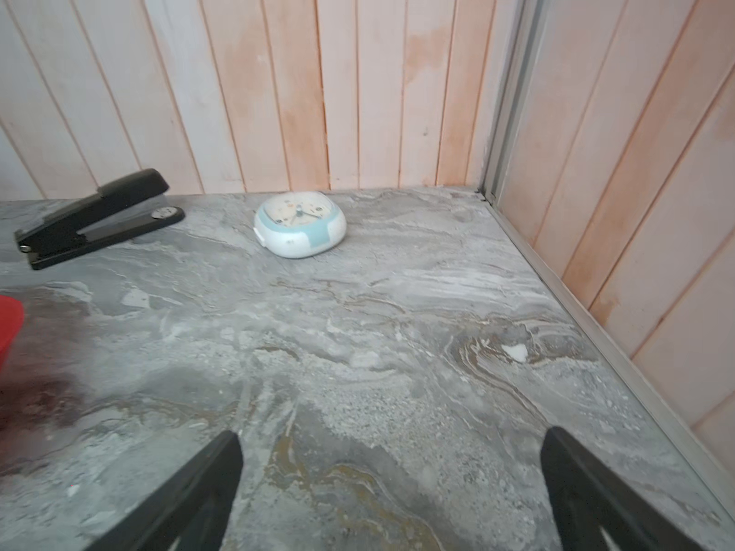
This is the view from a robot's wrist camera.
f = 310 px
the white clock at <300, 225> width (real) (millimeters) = 100
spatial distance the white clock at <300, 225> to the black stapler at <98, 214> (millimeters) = 231
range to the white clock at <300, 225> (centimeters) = 34
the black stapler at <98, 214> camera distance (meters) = 0.35
